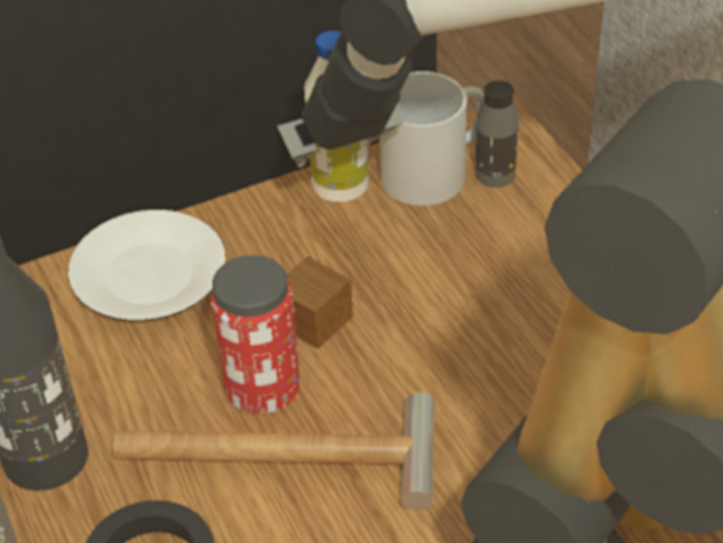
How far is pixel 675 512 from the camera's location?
0.977 meters

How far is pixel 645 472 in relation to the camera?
3.183ft

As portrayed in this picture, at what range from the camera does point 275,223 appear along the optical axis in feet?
5.002

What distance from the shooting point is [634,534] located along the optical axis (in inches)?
48.64

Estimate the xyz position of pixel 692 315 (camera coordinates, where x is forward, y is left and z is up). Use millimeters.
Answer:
(823, -184, -25)

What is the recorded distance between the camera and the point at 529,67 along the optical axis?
2759 mm

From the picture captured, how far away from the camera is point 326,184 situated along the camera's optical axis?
60.38 inches

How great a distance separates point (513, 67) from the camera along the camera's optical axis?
276.1 centimetres

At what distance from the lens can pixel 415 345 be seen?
1398 mm

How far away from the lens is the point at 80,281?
4.762 ft
